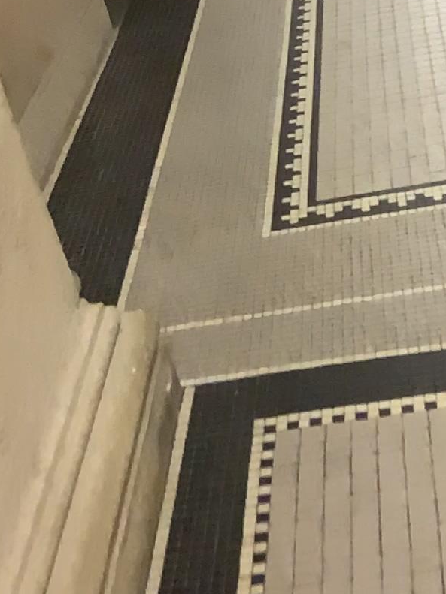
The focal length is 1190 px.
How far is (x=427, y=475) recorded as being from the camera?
1.88 meters

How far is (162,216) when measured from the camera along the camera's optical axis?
2.76m

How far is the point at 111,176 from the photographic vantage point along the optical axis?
2984mm

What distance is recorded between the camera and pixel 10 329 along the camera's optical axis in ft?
5.56

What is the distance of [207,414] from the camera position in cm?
214

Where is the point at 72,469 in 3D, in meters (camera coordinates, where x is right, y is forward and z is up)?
(-0.21, 1.75, -0.24)

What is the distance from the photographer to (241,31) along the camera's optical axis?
11.8 ft

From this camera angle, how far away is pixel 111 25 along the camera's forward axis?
3.85 meters

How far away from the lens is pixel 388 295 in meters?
2.30

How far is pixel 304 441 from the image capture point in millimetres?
2016
